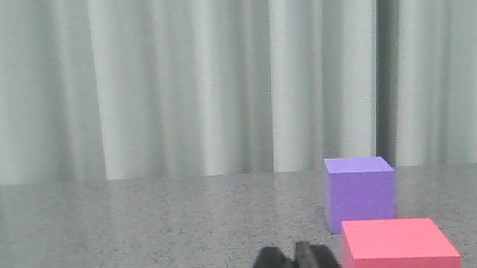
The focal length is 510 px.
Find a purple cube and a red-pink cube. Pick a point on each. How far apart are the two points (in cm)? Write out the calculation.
Purple cube: pixel (359, 185), depth ≈ 47.9 cm
Red-pink cube: pixel (401, 262), depth ≈ 28.8 cm
Offset across the image ≈ 3.4 cm
Depth offset = 47.9 − 28.8 = 19.1 cm
Distance = √(offset across the image² + depth offset²) = √(3.4² + 19.1²) = 19.4 cm
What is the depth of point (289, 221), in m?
0.53
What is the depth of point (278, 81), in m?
0.70
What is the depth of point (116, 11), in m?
0.68
